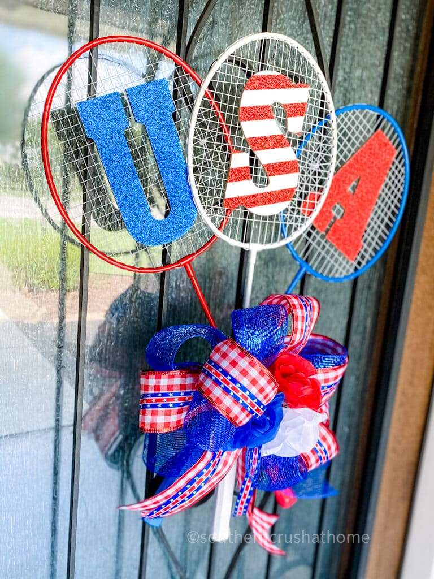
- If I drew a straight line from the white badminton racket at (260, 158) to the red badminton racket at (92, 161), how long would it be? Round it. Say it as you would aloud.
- Eight inches.
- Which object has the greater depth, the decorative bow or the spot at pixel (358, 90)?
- The spot at pixel (358, 90).
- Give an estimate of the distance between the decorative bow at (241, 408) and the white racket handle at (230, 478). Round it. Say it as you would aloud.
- Six inches.
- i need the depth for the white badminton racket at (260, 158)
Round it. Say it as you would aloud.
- Thirty-eight inches.
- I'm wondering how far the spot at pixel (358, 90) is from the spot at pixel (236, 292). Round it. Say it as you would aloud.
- Fourteen inches.
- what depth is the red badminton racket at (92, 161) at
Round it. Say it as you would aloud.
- Thirty-six inches.
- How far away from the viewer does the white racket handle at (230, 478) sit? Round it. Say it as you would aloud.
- Forty inches.
